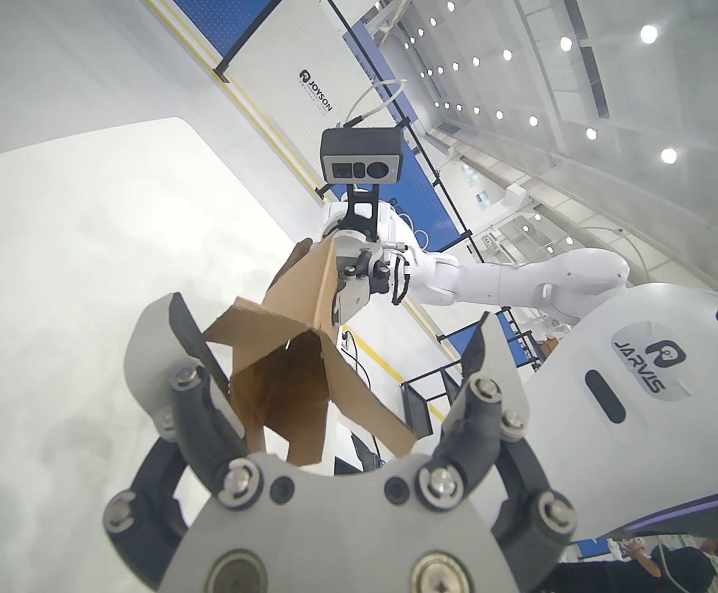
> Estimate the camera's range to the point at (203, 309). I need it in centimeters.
38.3
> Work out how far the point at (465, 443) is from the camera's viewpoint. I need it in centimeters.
6.2
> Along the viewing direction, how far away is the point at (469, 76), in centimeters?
475.9
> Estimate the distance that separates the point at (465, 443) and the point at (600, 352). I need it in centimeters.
39.9
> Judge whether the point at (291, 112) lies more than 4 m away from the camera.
no
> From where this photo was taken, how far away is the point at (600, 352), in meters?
0.324
